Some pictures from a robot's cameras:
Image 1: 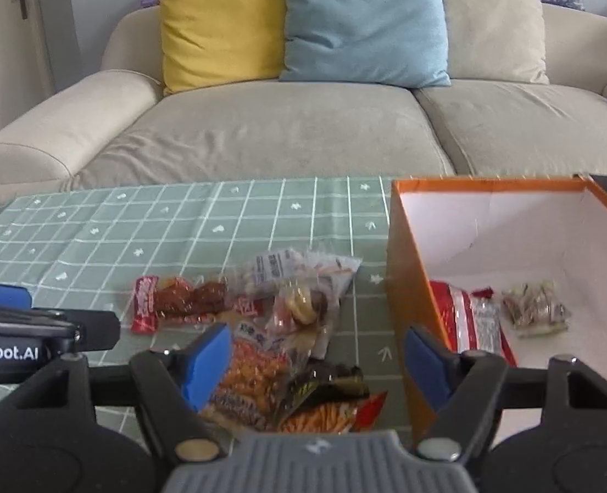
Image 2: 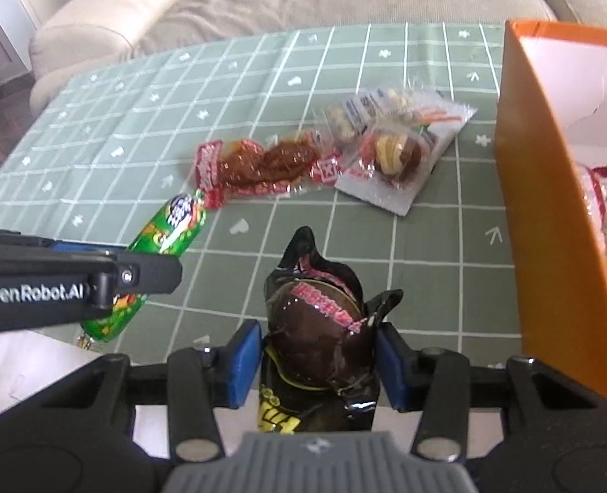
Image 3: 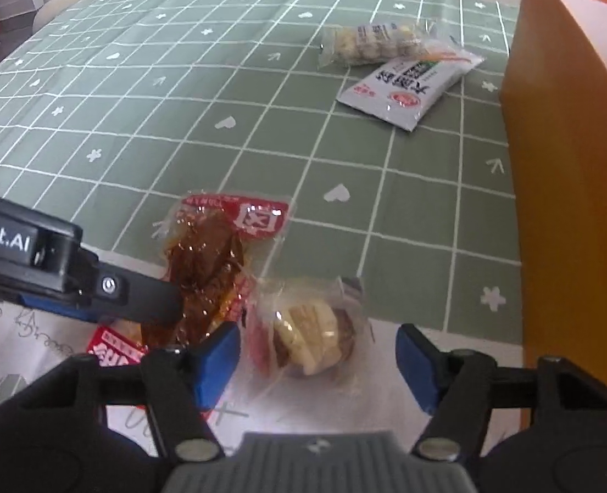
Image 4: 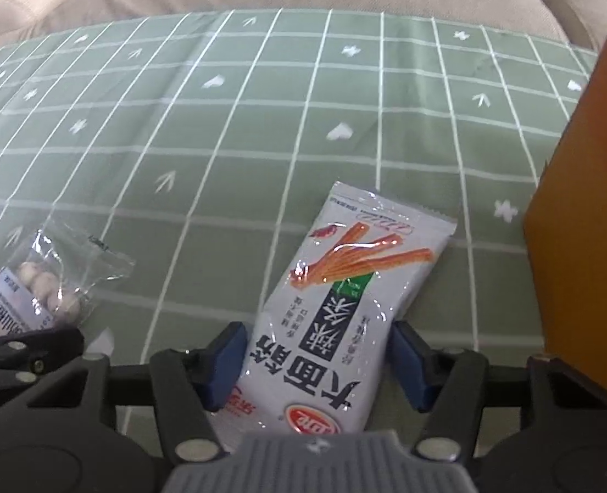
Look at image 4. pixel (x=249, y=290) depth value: 182 mm.
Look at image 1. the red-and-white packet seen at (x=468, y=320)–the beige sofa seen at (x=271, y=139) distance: 519 mm.
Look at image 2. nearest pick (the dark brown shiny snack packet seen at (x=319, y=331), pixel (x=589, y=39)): The dark brown shiny snack packet seen at (x=319, y=331).
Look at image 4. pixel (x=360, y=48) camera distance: 291 mm.
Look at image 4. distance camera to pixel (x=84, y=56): 322 mm.
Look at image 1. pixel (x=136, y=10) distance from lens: 1255 mm.
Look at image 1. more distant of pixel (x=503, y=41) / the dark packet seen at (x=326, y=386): Pixel (x=503, y=41).
